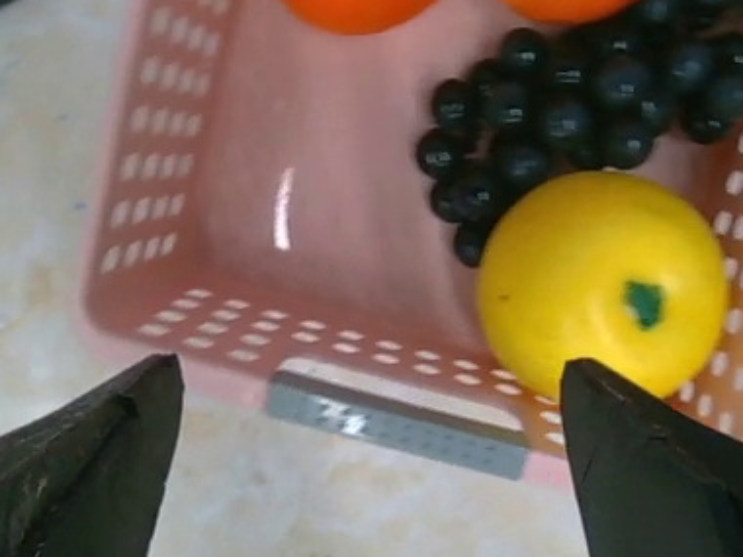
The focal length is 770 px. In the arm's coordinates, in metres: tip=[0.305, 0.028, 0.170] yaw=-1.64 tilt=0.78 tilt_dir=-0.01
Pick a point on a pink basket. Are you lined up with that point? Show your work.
Pink basket: at (270, 249)
Where the gripper would land if lowered vertically: (400, 275)
Error right in the picture ≈ -0.052 m
Error up in the picture ≈ 0.009 m
Picture right, in the arm's axes = (cos(yaw), sin(yaw)) = (cos(-1.64), sin(-1.64)) = (-0.069, -0.998)
Picture up, in the arm's axes = (-sin(yaw), cos(yaw)) = (0.998, -0.069)
Move = error right × picture right + error up × picture up = -0.052 × (-0.069, -0.998) + 0.009 × (0.998, -0.069) = (0.013, 0.051) m
New position = tip + move = (0.305, 0.028) + (0.013, 0.051) = (0.318, 0.079) m
Length of the move = √(0.013² + 0.051²) = 0.053 m
Lined up (within 0.02 m)? 0.053 ≥ 0.02, so no
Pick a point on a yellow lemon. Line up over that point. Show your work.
Yellow lemon: at (601, 268)
Where the gripper would land if lowered vertically: (400, 275)
Error right in the picture ≈ 0.061 m
Error up in the picture ≈ 0.011 m
Picture right, in the arm's axes = (cos(yaw), sin(yaw)) = (cos(-1.64), sin(-1.64)) = (-0.069, -0.998)
Picture up, in the arm's axes = (-sin(yaw), cos(yaw)) = (0.998, -0.069)
Move = error right × picture right + error up × picture up = 0.061 × (-0.069, -0.998) + 0.011 × (0.998, -0.069) = (0.007, -0.062) m
New position = tip + move = (0.305, 0.028) + (0.007, -0.062) = (0.312, -0.034) m
Length of the move = √(0.007² + (-0.062)²) = 0.062 m
Lined up already (within 0.02 m)? 0.062 ≥ 0.02, so no
